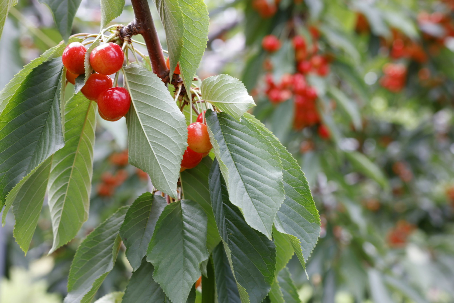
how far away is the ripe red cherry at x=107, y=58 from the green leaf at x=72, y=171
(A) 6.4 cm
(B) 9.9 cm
(B) 9.9 cm

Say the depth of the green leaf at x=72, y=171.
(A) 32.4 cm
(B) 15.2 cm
(A) 32.4 cm

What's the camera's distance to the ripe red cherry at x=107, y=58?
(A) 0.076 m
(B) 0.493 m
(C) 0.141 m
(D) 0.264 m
(D) 0.264 m

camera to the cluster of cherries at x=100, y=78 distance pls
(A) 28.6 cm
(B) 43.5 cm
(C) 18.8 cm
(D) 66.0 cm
(A) 28.6 cm

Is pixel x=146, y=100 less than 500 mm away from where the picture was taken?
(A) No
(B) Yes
(B) Yes

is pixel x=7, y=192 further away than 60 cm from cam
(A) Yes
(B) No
(B) No

